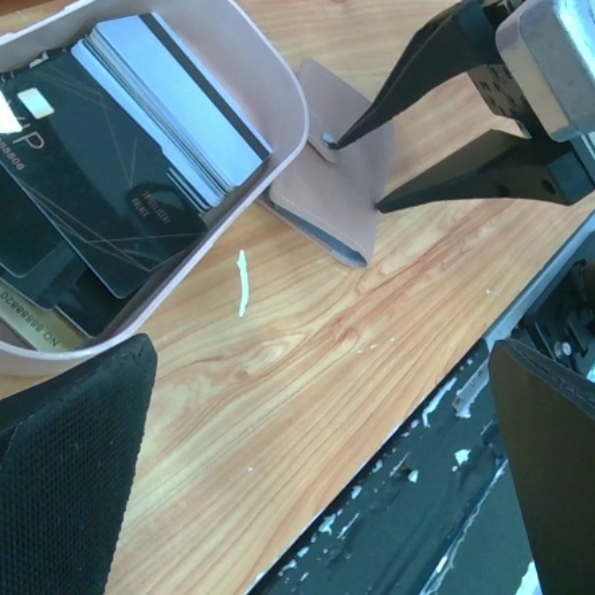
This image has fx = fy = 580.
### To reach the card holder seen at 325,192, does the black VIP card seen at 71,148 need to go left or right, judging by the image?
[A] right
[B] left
A

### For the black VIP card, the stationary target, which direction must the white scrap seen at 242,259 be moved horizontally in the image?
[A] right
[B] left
B

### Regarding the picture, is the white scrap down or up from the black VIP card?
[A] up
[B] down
B

